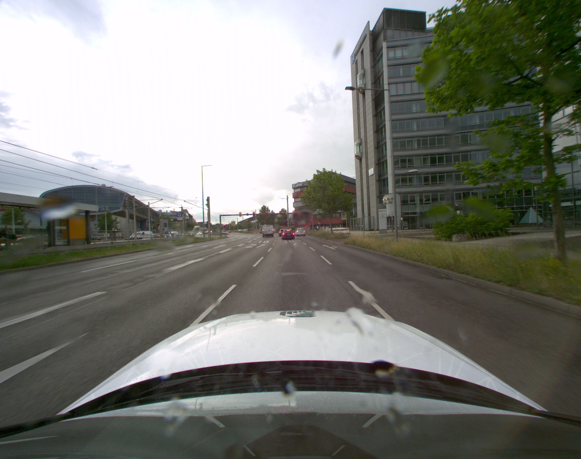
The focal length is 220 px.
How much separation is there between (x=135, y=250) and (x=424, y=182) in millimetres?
44824

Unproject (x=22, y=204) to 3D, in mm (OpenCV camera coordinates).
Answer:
(-14010, -1199, 11181)

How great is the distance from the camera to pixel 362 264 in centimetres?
900

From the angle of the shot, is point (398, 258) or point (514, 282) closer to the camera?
point (514, 282)

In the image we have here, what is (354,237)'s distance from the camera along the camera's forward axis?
20.0 meters

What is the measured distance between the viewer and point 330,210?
33.1 m

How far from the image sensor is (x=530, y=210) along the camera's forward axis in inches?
1344

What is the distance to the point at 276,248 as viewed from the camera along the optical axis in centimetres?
1701

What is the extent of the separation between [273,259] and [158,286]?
5.62 metres

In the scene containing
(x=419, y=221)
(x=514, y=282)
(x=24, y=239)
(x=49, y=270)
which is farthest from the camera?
(x=419, y=221)

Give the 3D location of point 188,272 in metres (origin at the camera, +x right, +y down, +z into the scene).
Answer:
(-3.84, 1.60, 7.86)

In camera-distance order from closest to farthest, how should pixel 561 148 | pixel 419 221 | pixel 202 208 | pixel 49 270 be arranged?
pixel 561 148 < pixel 49 270 < pixel 202 208 < pixel 419 221

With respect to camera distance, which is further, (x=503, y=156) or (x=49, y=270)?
(x=49, y=270)

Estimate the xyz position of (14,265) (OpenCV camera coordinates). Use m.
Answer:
(-11.32, 1.50, 8.77)

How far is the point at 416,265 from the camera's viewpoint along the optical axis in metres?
8.52

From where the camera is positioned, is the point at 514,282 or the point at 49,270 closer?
the point at 514,282

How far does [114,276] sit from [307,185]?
1023 inches

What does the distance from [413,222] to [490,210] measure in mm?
32477

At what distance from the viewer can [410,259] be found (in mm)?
9337

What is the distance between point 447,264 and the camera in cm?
734

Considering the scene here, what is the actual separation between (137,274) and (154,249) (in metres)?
11.4

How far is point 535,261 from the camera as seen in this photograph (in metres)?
5.61

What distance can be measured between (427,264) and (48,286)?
12.1 m
